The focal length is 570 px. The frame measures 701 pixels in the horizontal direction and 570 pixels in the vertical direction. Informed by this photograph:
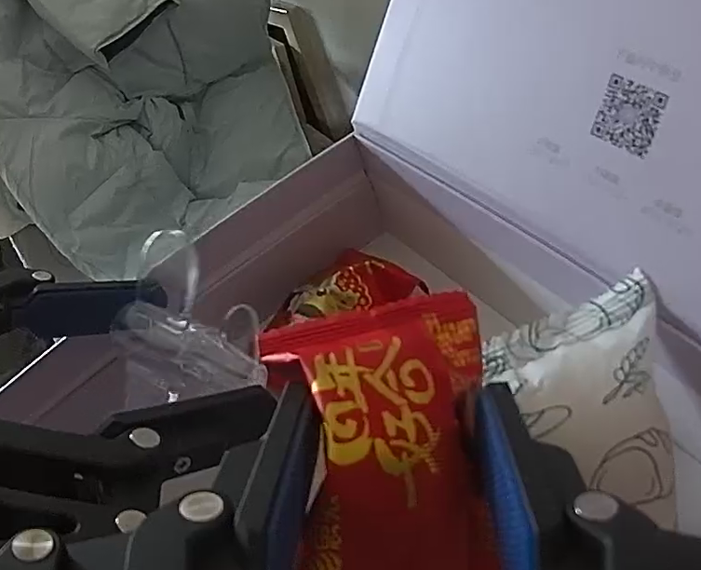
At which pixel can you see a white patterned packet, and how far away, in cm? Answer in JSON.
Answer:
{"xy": [597, 406], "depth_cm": 12.3}

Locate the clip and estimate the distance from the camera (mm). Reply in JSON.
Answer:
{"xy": [187, 341], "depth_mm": 180}

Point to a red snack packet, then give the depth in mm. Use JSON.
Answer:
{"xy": [392, 443], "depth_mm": 107}

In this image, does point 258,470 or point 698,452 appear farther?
point 698,452

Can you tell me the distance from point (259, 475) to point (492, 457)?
4.1 cm

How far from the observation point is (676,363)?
0.450ft

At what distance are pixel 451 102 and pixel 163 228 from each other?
1.845 feet

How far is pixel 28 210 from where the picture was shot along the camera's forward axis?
576mm

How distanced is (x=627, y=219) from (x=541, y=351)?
0.043 metres

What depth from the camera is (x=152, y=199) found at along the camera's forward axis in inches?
26.25

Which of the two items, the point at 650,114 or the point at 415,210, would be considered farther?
the point at 415,210

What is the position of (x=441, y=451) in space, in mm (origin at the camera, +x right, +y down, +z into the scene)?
(17, 33, 108)

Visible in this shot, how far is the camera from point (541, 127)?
15.8 centimetres

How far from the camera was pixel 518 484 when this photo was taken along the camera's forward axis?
8.4 centimetres

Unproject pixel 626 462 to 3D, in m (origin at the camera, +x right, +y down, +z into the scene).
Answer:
(0.063, 0.042, 0.117)

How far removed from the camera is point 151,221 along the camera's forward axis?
0.667 m

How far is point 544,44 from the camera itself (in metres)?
0.154

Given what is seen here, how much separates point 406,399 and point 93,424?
16.7cm

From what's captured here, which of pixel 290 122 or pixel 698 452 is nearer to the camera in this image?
pixel 698 452

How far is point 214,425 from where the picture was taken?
0.145 m
